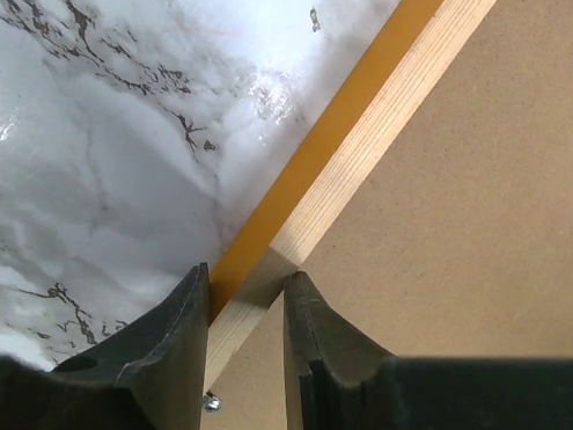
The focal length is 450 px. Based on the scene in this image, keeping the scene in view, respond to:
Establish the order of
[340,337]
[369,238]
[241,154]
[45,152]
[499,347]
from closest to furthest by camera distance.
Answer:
[340,337], [45,152], [241,154], [369,238], [499,347]

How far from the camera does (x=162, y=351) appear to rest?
0.260ft

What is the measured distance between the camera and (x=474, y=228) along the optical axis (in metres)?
0.179

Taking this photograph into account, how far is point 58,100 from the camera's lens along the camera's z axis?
0.386 ft

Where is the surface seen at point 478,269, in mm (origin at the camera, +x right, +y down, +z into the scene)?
(80, 23, 190)

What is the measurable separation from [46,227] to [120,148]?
0.106 ft

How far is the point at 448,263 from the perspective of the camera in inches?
7.17

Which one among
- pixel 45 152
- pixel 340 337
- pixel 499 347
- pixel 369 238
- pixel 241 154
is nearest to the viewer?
pixel 340 337

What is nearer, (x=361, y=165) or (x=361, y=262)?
(x=361, y=165)

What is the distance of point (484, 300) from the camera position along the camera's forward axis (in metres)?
0.199

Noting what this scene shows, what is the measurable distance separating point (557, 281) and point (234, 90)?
17.3 centimetres

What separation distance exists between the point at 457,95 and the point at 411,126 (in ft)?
0.062

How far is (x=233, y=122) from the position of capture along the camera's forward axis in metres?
0.137

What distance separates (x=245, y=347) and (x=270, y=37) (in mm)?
108

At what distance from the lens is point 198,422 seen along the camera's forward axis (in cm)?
11.2

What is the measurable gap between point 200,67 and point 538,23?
11.3cm

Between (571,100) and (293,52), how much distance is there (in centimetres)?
10.9

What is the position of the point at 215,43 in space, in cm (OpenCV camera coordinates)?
(-2.0, -4.8, 12.6)

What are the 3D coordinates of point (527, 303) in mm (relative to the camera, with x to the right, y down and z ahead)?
(110, 40, 209)

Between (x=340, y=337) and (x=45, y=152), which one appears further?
(x=45, y=152)

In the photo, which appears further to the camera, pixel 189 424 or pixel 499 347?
pixel 499 347

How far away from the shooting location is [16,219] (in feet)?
0.413

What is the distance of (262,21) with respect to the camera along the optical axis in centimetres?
12.8
